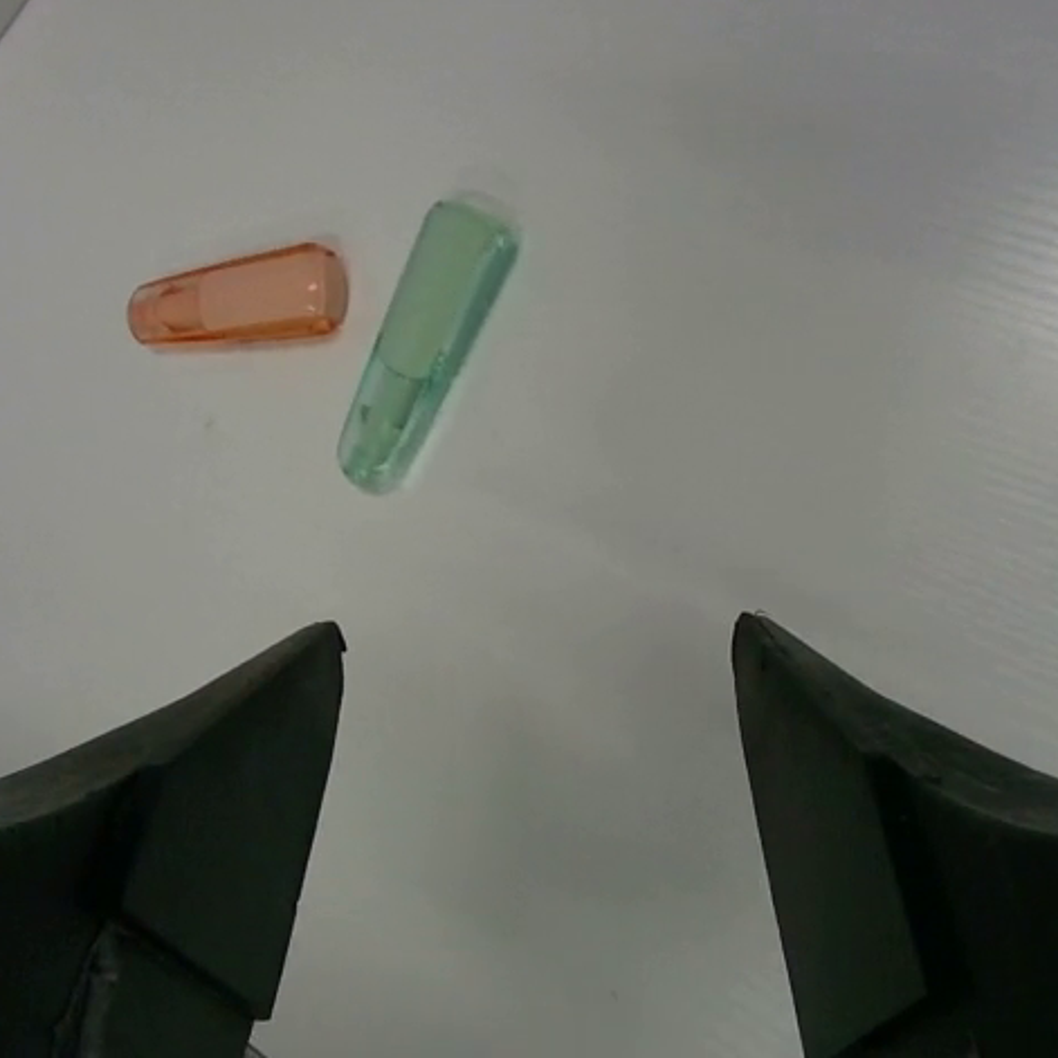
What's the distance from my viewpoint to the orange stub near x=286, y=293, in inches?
10.3 in
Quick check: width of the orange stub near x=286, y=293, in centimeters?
2.4 cm
